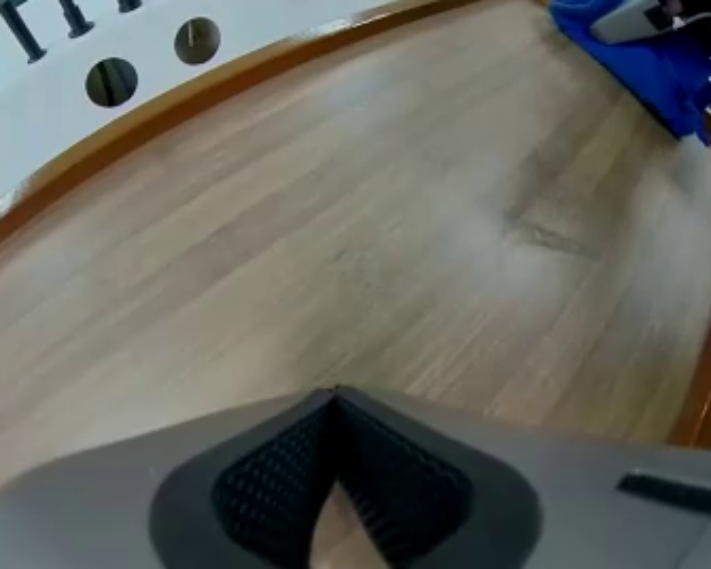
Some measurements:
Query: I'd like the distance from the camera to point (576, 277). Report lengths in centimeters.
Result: 13.8 cm from the camera.
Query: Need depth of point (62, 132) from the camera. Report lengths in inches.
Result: Close to 17.6 in.
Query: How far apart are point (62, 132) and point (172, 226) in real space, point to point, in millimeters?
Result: I'd say 657 mm.
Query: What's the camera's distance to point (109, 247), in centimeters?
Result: Roughly 11.7 cm from the viewpoint.
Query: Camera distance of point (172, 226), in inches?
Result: Roughly 4.9 in.
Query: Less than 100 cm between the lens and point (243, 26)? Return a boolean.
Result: True
